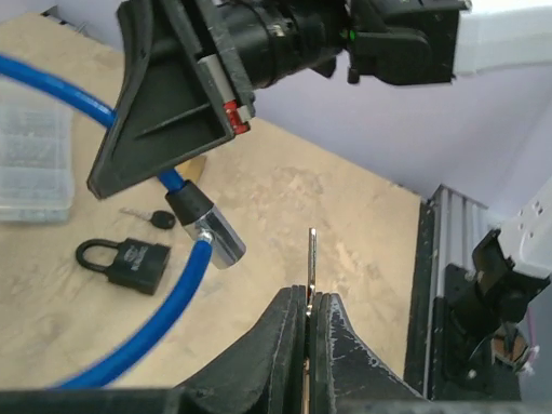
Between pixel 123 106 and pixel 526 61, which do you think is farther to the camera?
pixel 526 61

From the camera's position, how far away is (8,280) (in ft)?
1.547

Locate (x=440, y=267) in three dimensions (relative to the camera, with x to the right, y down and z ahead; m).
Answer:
(0.248, 0.091, 0.676)

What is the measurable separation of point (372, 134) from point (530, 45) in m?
0.489

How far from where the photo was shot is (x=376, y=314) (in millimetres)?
579

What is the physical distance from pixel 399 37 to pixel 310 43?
0.200ft

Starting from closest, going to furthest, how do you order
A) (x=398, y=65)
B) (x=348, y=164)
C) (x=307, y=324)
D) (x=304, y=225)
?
(x=307, y=324) < (x=398, y=65) < (x=304, y=225) < (x=348, y=164)

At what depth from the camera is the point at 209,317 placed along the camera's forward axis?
50.7 cm

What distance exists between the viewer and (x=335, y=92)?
0.782 metres

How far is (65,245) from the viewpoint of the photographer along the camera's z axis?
0.516 m

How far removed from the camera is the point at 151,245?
1.692ft

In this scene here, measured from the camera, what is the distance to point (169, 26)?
279 millimetres

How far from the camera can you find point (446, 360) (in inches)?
21.47

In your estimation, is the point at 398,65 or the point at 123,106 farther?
the point at 398,65

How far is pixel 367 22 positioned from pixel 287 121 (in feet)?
1.745

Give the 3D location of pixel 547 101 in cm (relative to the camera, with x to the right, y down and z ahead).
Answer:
(41.7, -16.4, 67.3)

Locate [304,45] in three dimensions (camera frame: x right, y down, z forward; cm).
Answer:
(2.0, -11.1, 32.4)

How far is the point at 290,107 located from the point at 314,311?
0.739 metres

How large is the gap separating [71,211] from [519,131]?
654mm

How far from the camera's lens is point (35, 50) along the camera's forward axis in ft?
2.398

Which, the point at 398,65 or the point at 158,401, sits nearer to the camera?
the point at 158,401

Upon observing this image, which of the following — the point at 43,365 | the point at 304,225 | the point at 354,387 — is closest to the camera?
the point at 354,387

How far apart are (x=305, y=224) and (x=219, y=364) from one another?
568 mm
